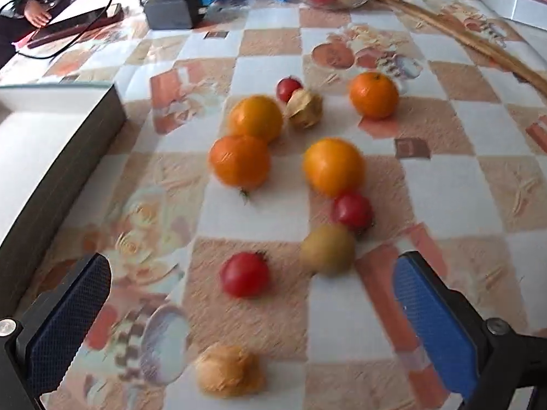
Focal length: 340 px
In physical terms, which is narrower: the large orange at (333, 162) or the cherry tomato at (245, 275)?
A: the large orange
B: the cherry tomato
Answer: B
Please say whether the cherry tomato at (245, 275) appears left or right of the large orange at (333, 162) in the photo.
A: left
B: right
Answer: A
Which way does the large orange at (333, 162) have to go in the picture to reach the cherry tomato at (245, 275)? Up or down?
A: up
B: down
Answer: B
